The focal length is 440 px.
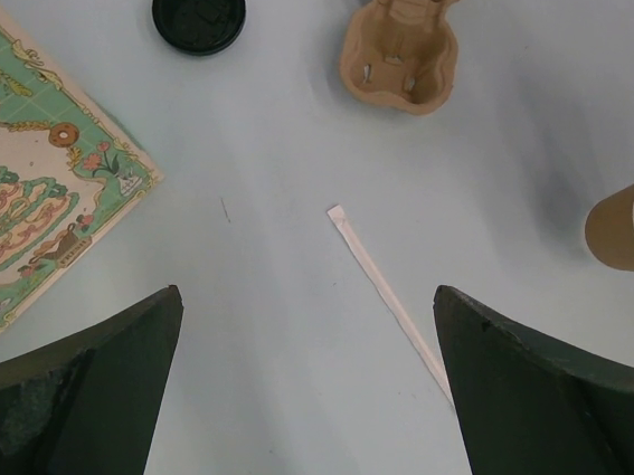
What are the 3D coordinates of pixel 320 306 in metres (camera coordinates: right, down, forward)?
(0.003, 0.064, 0.404)

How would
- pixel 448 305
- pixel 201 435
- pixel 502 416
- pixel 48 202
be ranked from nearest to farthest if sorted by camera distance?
pixel 502 416 → pixel 448 305 → pixel 48 202 → pixel 201 435

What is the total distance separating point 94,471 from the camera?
89mm

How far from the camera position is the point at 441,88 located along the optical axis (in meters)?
0.39

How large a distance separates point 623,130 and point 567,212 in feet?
0.35

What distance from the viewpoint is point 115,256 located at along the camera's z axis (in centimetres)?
40.2

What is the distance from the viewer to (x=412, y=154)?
42.8cm

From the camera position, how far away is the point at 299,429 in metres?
0.39

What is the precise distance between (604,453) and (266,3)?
0.47 m

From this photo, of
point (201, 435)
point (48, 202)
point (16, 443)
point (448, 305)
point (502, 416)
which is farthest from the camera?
point (201, 435)

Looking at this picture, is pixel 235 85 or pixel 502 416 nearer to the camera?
pixel 502 416

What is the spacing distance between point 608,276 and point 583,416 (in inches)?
16.62

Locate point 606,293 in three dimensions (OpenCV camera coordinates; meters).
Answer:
(0.277, 0.054, 0.416)

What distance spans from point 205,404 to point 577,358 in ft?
1.18

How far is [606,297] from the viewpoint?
0.41 metres

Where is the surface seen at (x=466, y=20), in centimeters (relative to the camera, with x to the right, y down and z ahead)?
(15.3, -22.1, 44.9)

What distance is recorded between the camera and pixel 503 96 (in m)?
0.44

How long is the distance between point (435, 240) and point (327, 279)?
11.0 centimetres

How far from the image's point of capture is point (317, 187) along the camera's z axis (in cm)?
41.9

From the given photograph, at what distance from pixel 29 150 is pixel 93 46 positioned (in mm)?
207

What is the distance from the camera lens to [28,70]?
0.778 ft

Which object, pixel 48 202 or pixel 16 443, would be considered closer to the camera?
pixel 16 443

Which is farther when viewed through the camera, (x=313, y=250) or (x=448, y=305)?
(x=313, y=250)
